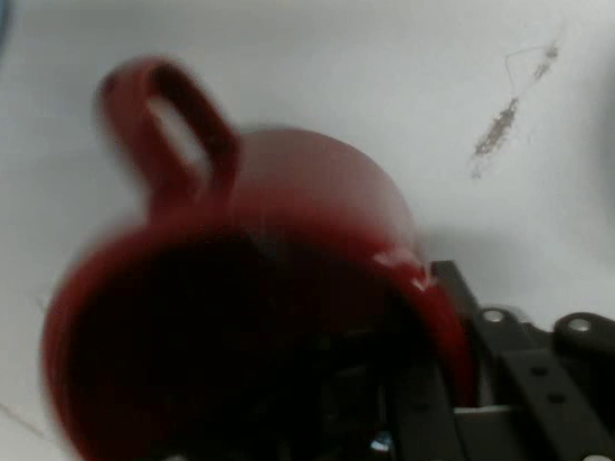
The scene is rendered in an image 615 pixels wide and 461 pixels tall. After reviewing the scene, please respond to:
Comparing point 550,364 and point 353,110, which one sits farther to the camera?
point 353,110

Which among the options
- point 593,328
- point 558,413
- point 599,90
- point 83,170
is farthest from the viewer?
point 83,170

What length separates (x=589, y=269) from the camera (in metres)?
0.242

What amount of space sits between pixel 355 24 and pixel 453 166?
60mm

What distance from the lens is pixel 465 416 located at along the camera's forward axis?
115 millimetres

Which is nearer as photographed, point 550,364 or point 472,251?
point 550,364

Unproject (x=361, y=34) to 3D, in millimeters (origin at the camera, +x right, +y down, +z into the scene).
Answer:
(18, -67, 230)

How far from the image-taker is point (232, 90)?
0.785 feet

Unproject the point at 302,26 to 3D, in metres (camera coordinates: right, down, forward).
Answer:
(-0.002, -0.070, 0.231)

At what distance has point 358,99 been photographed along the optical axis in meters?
0.235

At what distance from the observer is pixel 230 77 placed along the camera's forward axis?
0.781ft

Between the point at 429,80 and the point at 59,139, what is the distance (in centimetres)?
13.5

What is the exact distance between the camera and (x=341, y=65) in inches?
9.17

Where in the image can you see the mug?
(256, 326)

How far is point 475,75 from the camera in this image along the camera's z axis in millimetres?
229

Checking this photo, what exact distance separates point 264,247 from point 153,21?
0.088 meters

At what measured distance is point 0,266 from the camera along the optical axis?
0.871ft
